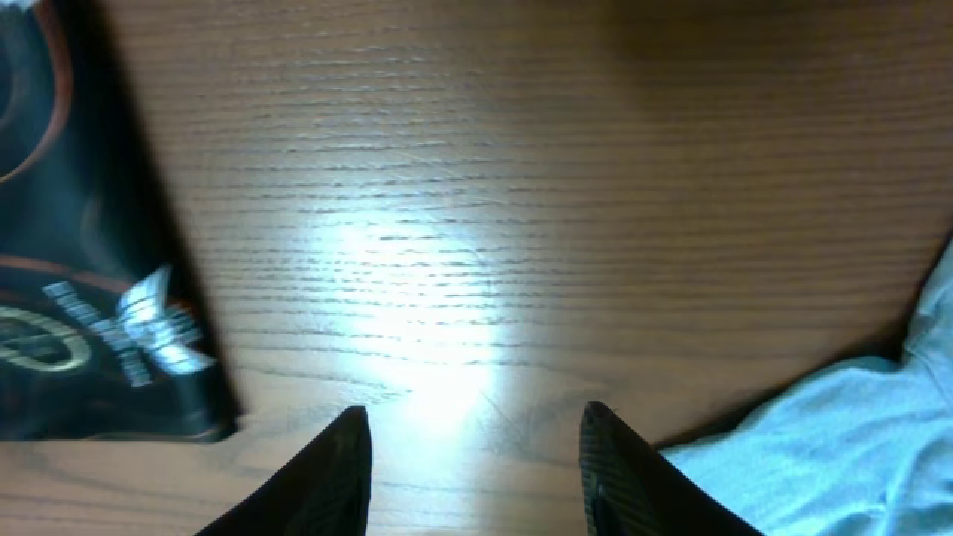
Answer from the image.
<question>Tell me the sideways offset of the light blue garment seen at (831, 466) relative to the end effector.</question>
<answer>16.4 centimetres right</answer>
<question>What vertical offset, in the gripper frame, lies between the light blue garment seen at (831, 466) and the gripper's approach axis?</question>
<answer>10.4 centimetres down</answer>
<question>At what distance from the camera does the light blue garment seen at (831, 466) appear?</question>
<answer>~21.9 centimetres</answer>
